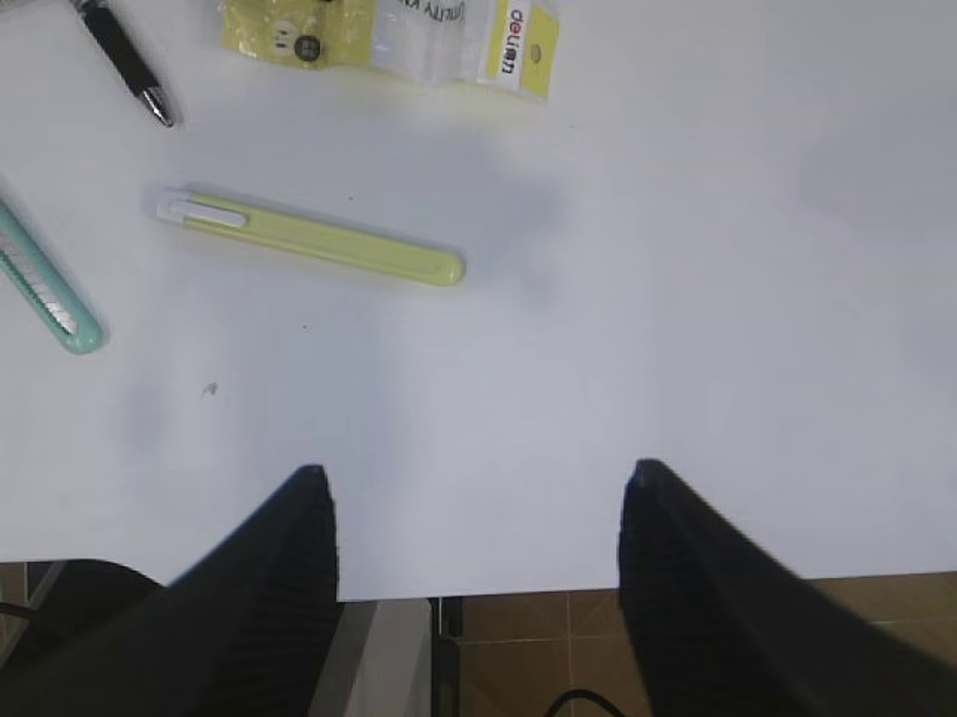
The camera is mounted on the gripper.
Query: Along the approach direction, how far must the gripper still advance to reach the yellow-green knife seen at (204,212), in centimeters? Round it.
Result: approximately 20 centimeters
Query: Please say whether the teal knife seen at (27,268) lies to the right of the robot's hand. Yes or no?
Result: no
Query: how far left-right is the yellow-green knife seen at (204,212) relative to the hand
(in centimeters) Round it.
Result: left: 11 centimeters
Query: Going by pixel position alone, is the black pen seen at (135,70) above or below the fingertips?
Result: above
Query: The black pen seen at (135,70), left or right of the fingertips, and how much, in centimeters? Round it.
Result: left: 14 centimeters
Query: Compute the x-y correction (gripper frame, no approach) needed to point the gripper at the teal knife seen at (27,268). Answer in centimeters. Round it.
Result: left: 18 centimeters; down: 3 centimeters
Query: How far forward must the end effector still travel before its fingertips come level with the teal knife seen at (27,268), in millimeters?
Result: approximately 199 millimeters
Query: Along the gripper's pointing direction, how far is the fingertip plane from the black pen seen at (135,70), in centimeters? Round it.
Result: approximately 23 centimeters
